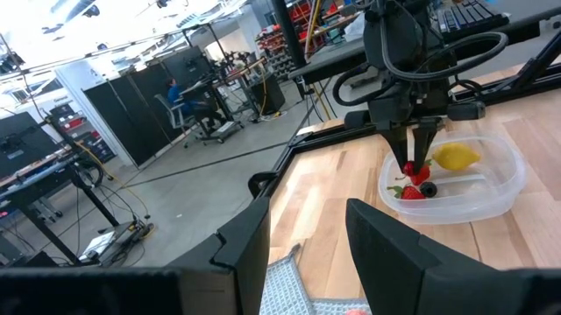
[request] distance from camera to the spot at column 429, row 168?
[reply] 49.6 cm
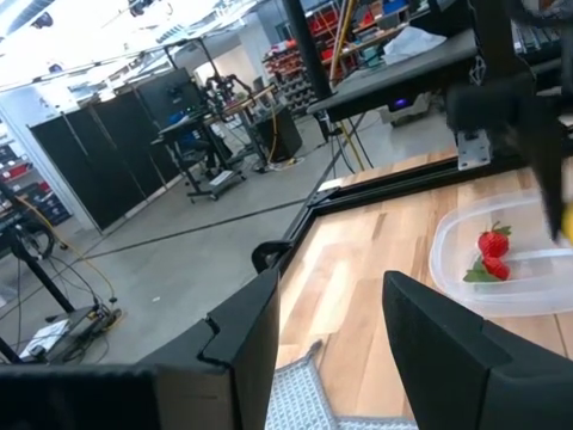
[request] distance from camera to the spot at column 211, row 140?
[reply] 542.4 cm
